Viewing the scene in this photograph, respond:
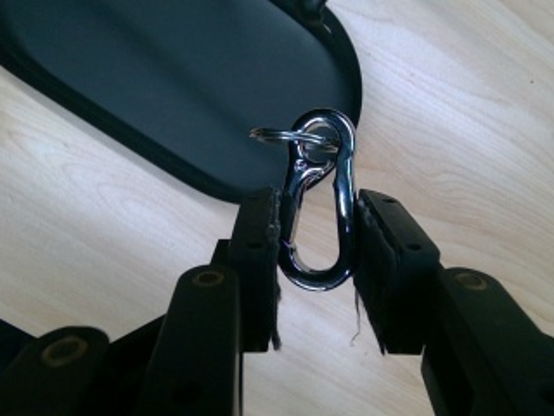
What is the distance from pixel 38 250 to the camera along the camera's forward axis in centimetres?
30.3

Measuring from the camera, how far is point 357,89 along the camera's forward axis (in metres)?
0.282

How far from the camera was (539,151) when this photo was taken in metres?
0.295

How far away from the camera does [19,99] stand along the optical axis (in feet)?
0.938

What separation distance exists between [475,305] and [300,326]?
26.6cm

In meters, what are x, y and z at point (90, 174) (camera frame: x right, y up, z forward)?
(-0.144, 0.026, 0.295)

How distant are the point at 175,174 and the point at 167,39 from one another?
10.0 centimetres

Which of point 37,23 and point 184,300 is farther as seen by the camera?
point 37,23

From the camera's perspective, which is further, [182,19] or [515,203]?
[515,203]

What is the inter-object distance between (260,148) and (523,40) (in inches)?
8.59

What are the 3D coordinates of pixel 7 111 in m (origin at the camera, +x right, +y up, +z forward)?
(-0.203, 0.073, 0.287)

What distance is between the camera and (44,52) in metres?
0.280

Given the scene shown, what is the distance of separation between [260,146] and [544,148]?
0.227m

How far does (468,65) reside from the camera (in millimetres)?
284

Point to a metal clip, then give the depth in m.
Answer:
(319, 208), 0.300 m

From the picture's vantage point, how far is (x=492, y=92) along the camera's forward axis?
11.32 inches

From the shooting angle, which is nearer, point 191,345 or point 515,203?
point 191,345

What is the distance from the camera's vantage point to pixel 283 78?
0.927 feet
